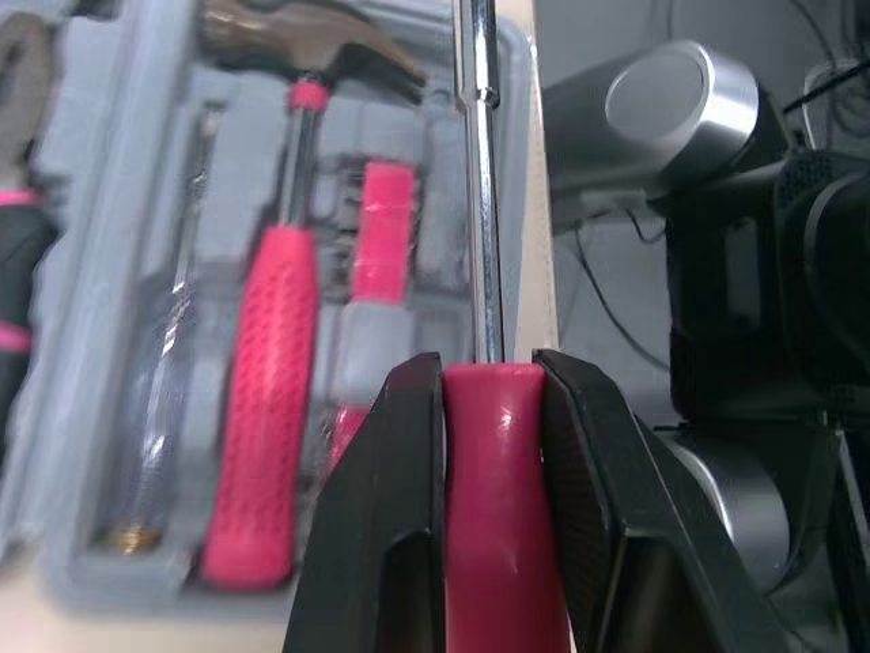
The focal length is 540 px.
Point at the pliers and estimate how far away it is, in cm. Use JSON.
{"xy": [29, 231], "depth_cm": 14.3}
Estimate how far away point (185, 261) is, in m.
0.156
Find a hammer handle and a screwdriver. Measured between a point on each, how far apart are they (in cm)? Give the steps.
Hammer handle: pixel (249, 543), depth ≈ 14.1 cm
Screwdriver: pixel (143, 493), depth ≈ 13.9 cm
Gap in the image plane ≈ 3.1 cm
Depth gap = 14.1 - 13.9 = 0.2 cm
Straight-line distance = sqrt(gap in the image plane^2 + depth gap^2) = sqrt(3.1^2 + 0.2^2) = 3.1 cm
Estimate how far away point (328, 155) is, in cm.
17.0
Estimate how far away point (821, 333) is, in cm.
23.5
